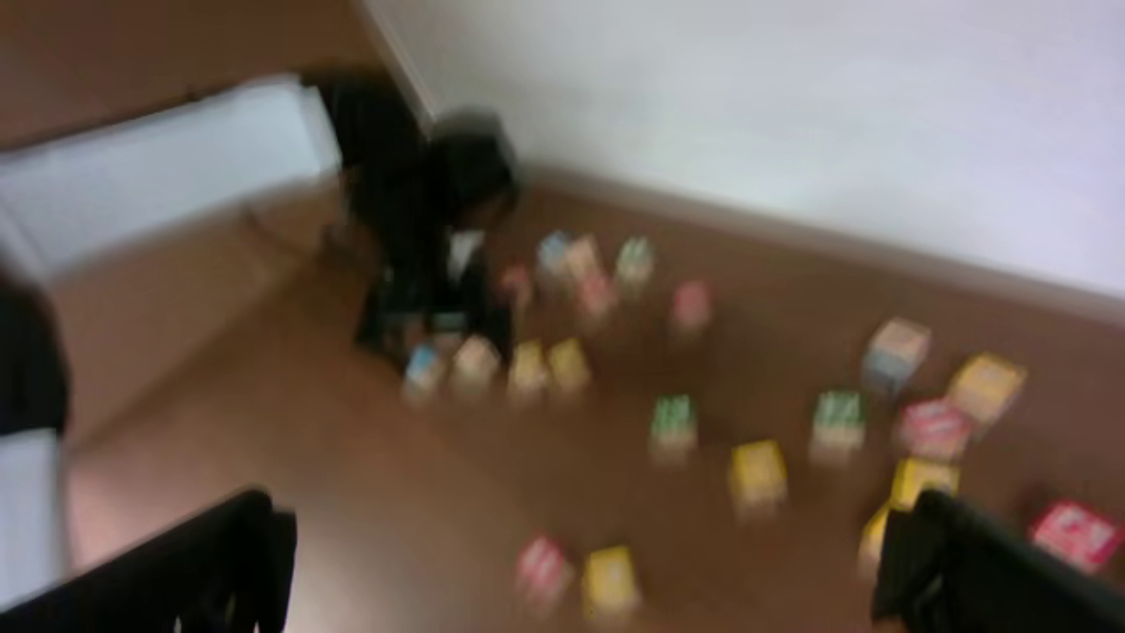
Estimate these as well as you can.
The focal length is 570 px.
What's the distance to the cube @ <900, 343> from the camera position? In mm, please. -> 478 millimeters
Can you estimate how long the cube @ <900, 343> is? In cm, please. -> 6.5 centimeters
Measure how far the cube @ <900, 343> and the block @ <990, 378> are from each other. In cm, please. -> 6.7 centimeters
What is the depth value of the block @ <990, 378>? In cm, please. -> 43.2 centimeters
